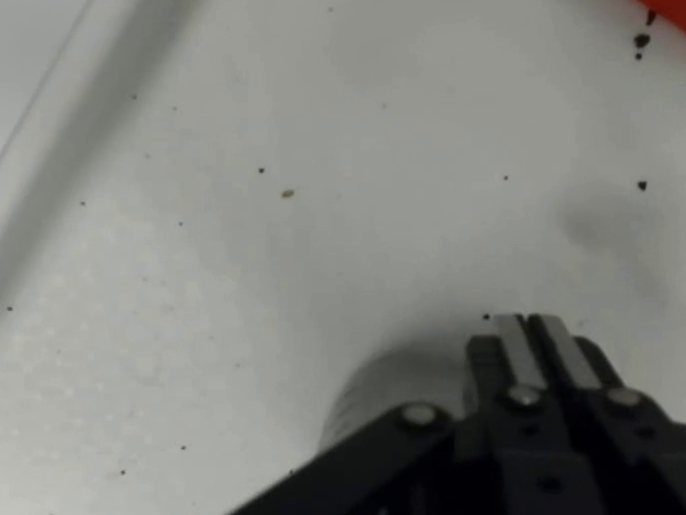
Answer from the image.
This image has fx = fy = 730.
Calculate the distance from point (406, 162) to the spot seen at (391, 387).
~82mm
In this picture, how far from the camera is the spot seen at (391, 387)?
Somewhere near 266mm.
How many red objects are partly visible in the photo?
One
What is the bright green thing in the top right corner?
It's red or orange-red, not green.
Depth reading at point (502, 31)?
It's 239mm away.
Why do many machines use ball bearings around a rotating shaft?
They reduce friction, so the shaft turns smoothly with less wear.
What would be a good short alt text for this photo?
Gripper above a pale surface scattered with dark specks
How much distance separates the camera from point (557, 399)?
128mm.
